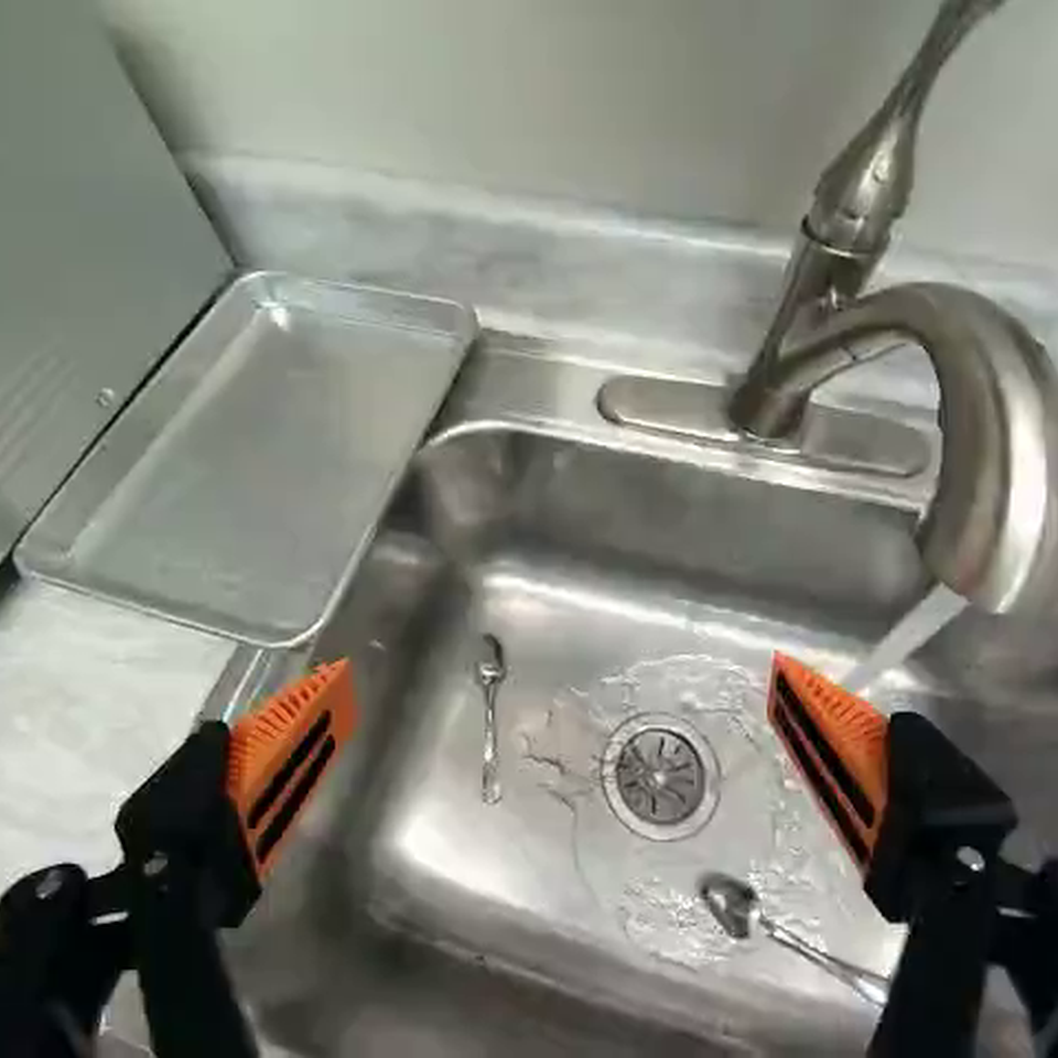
Would 'it's to the left of the faucet' be a correct hint for locating the drain in this photo?
Yes.
In the camera image, which way does the gripper travel when it goes straight from the faucet over to the drain: right or left?
Left.
